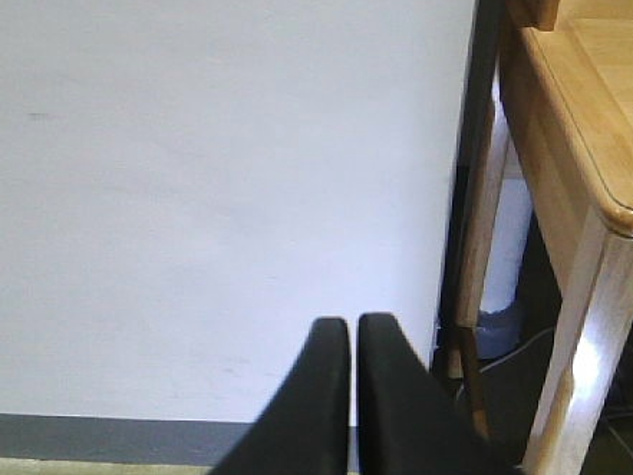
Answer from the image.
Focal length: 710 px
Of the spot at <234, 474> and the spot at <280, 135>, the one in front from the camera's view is the spot at <234, 474>.
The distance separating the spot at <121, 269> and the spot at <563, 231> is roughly 559 millimeters.
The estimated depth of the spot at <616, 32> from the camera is 676 millimeters.
